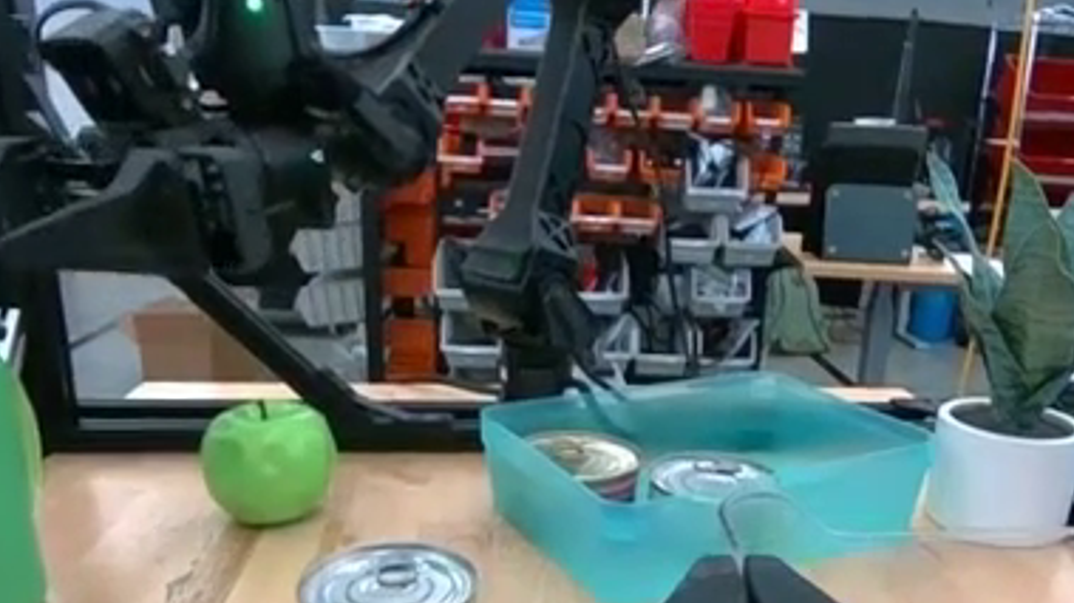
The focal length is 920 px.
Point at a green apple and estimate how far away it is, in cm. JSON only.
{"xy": [267, 457], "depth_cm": 54.8}
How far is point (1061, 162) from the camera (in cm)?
364.2
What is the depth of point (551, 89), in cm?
67.2
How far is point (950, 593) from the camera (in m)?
0.53
